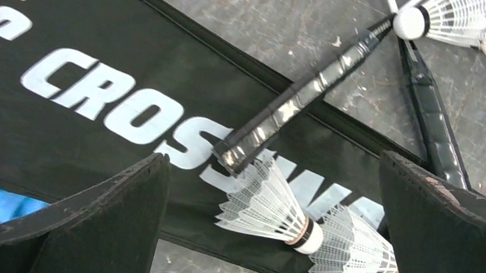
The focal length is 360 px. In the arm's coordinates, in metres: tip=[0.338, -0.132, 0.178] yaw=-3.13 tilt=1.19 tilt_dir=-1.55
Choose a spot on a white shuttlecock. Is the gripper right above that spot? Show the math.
White shuttlecock: pixel (354, 256)
Spot straight below the gripper: (281, 189)
Offset right in the picture ≈ 0.048 m
Offset up in the picture ≈ -0.046 m
Picture right, in the arm's axes = (cos(yaw), sin(yaw)) = (cos(-3.13), sin(-3.13)) = (-1.000, -0.012)
Picture up, in the arm's axes = (-sin(yaw), cos(yaw)) = (0.012, -1.000)
Move = offset right · picture right + offset up · picture up = 0.048 · (-1.000, -0.012) + (-0.046) · (0.012, -1.000) = (-0.049, 0.045) m
Target = tip + move = (0.338, -0.132) + (-0.049, 0.045) = (0.289, -0.087) m
Length of the move = √((-0.049)² + 0.045²) = 0.067 m
Lined up (within 0.02 m)? 0.067 ≥ 0.02, so no
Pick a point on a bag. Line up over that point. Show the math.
Bag: pixel (76, 79)
Spot straight below the gripper: (281, 189)
Offset right in the picture ≈ -0.172 m
Offset up in the picture ≈ 0.095 m
Picture right, in the arm's axes = (cos(yaw), sin(yaw)) = (cos(-3.13), sin(-3.13)) = (-1.000, -0.012)
Picture up, in the arm's axes = (-sin(yaw), cos(yaw)) = (0.012, -1.000)
Move = offset right · picture right + offset up · picture up = -0.172 · (-1.000, -0.012) + 0.095 · (0.012, -1.000) = (0.173, -0.093) m
Target = tip + move = (0.338, -0.132) + (0.173, -0.093) = (0.511, -0.225) m
Length of the move = √(0.173² + (-0.093)²) = 0.196 m
Lined up to begin with (within 0.02 m)? 0.196 ≥ 0.02, so no
